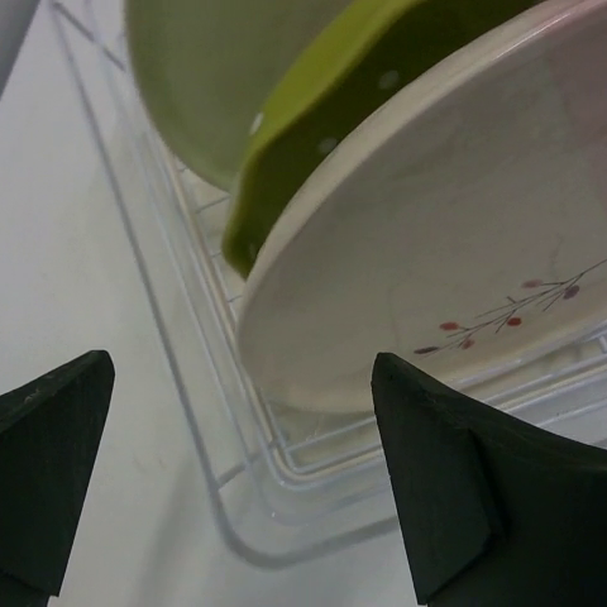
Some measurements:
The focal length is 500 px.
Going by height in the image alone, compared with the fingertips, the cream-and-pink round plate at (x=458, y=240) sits higher.
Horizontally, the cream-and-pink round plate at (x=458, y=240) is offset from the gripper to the right.
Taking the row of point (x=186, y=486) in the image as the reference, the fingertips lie above it.
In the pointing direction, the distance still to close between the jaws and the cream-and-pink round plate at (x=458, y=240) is 0.034 metres.
